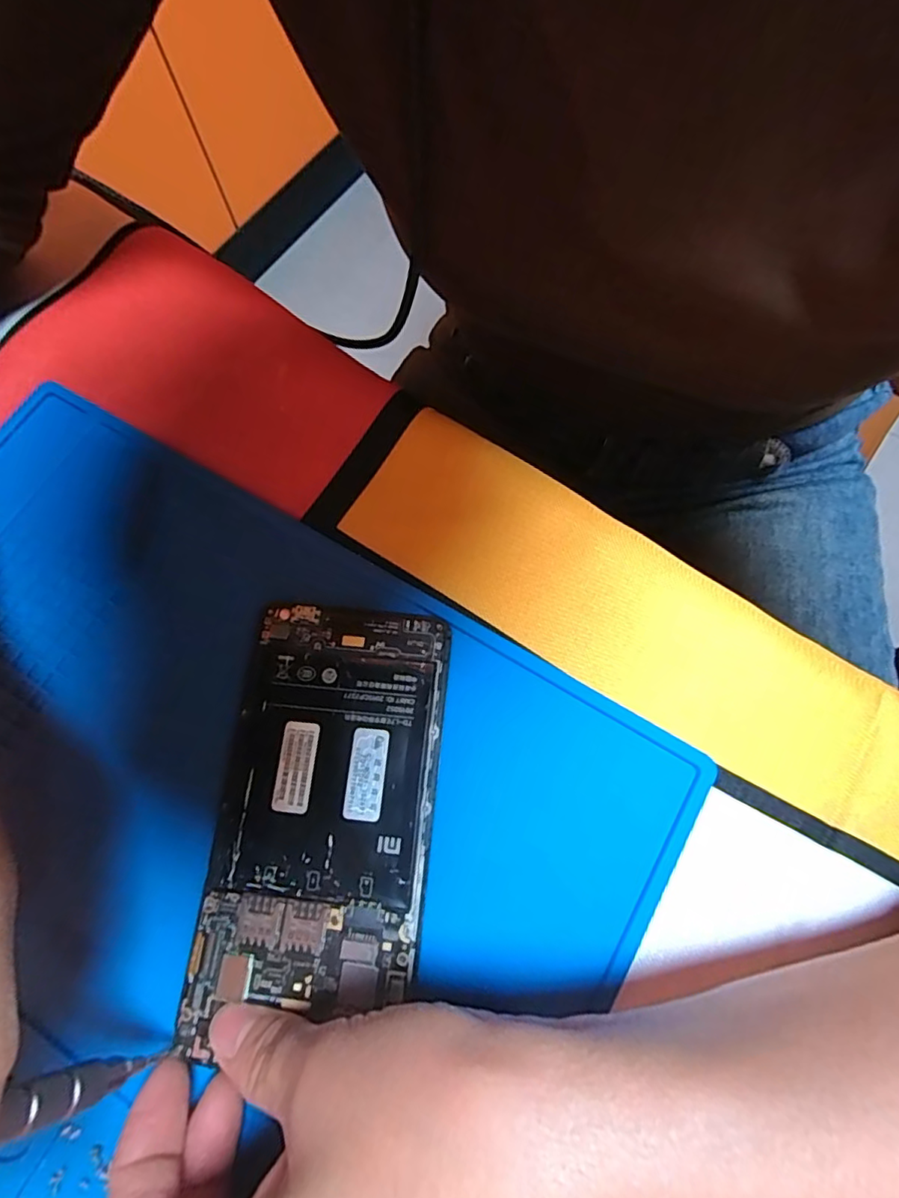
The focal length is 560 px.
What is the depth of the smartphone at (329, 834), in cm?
19.3
